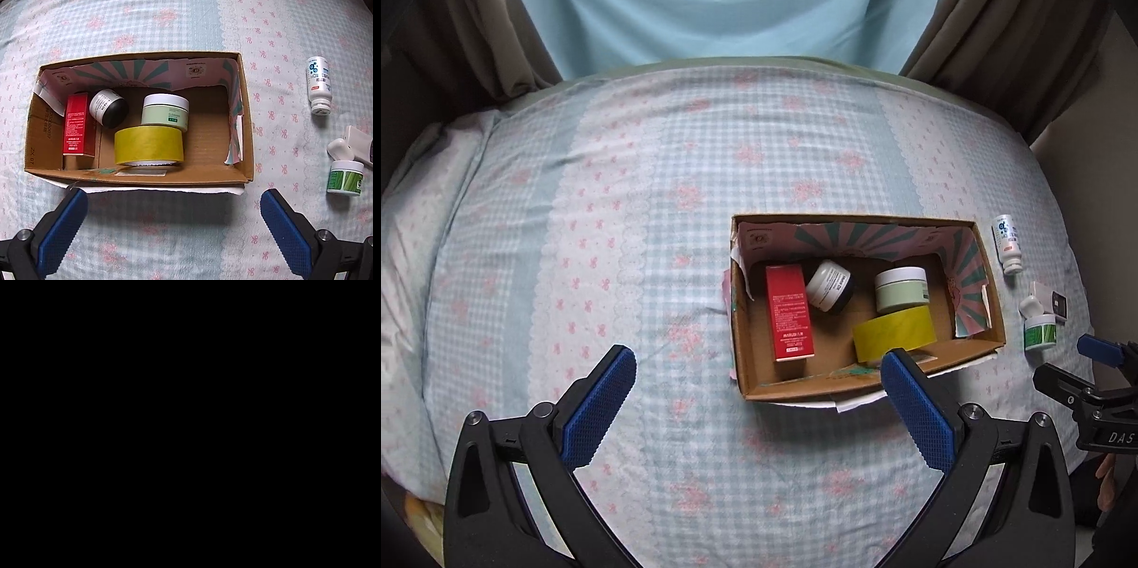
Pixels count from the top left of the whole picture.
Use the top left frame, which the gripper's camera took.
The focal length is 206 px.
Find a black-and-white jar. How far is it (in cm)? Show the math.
Position in the image: (109, 108)
Endpoints: (97, 122), (119, 96)
Size in the image = √((119 − 97)² + (122 − 96)²) = 34 px
True size ≈ 5.4 cm
Distance from the camera = focal length × true size ÷ size in the image = 206 × 5.4 ÷ 34 = 32.7 cm
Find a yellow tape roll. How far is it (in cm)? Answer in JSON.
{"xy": [149, 145], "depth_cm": 24.7}
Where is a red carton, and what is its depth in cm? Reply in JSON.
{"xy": [76, 125], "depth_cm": 30.9}
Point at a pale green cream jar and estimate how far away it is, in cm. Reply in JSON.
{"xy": [166, 111], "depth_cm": 27.7}
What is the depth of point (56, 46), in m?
0.402
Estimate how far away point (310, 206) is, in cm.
28.6
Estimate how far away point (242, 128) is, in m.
0.242
